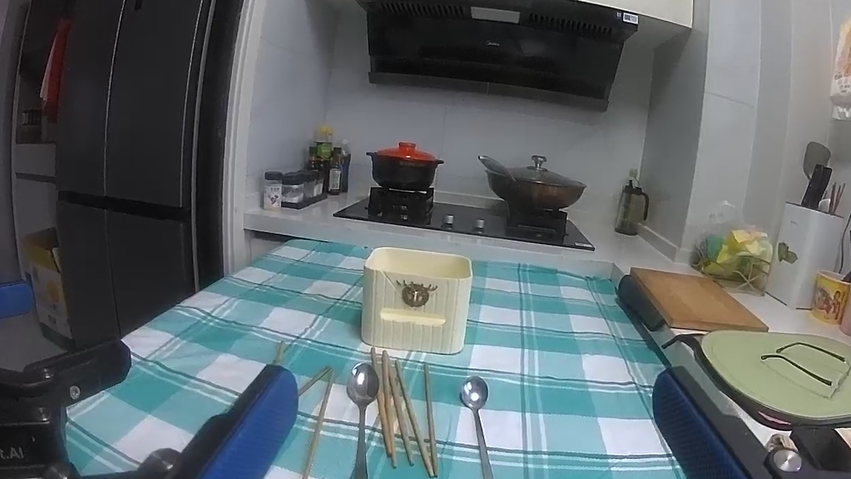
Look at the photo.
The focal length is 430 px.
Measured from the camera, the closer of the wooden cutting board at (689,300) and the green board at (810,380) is the green board.
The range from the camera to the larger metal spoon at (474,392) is 51.8 cm.
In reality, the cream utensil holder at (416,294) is 15.2 cm wide.
